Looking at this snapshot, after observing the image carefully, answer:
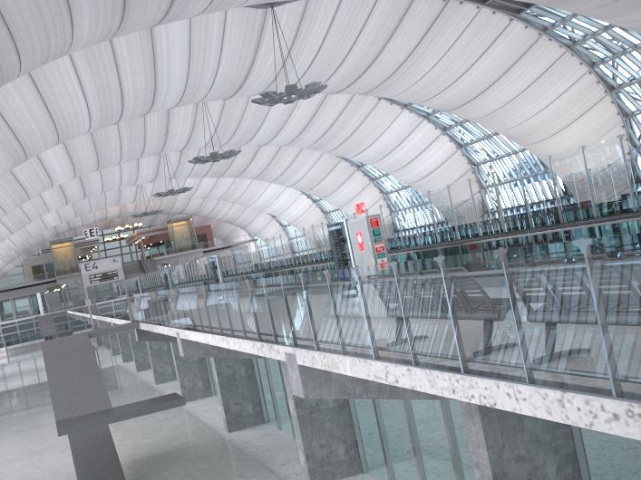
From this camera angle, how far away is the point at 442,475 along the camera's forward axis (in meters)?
18.0

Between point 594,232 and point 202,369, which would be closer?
point 594,232

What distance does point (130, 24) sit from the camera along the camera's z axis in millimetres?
30087

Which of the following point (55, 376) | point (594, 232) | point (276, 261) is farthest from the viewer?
point (276, 261)

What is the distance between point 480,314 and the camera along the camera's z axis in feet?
22.0

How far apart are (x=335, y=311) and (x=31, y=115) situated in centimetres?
3550

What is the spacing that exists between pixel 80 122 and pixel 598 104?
32.4 meters

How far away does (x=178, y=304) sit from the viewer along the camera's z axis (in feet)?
66.8

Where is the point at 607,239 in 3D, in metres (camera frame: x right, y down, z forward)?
(1.78, 0.00, 5.15)

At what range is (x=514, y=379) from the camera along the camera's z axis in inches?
253

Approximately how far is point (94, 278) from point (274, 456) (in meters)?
9.78

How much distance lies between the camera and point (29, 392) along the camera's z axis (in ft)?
154

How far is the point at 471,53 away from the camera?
49.6 meters

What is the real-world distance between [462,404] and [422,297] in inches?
239

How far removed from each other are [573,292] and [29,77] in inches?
1490

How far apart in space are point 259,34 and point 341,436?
27433mm

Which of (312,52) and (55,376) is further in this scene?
(312,52)

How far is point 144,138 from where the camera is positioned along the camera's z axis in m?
62.0

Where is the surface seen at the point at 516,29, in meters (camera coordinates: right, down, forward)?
(11.46, -12.39, 48.36)

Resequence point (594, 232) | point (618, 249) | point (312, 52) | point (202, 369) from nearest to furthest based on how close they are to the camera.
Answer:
point (618, 249), point (594, 232), point (202, 369), point (312, 52)

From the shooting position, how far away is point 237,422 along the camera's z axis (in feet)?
104

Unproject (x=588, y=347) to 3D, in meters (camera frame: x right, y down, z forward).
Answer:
(1.79, 0.72, 5.50)

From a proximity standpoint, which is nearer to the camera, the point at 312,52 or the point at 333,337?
the point at 333,337
